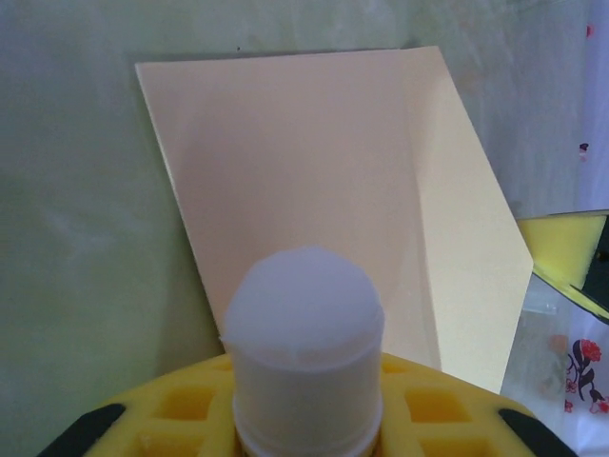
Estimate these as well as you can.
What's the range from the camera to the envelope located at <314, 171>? 4.5 in
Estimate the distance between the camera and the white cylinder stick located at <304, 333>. 1.9 in
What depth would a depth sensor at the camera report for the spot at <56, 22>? 2.5 in
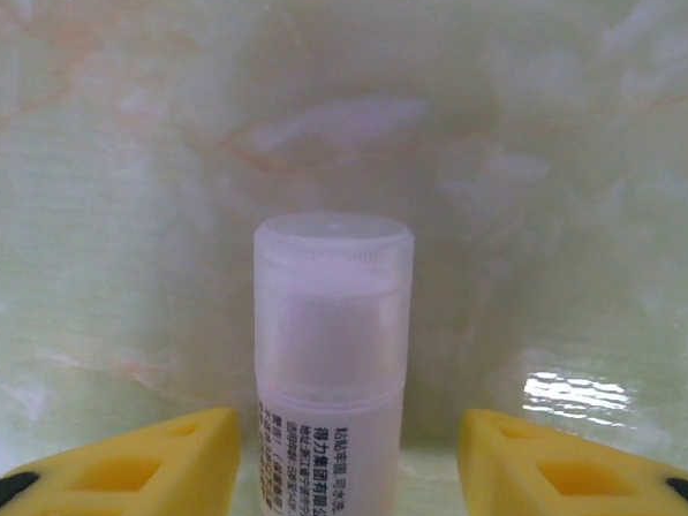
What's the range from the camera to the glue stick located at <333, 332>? 2.5 in
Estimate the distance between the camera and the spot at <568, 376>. 3.7 in
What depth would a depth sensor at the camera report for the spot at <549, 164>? 3.2 in
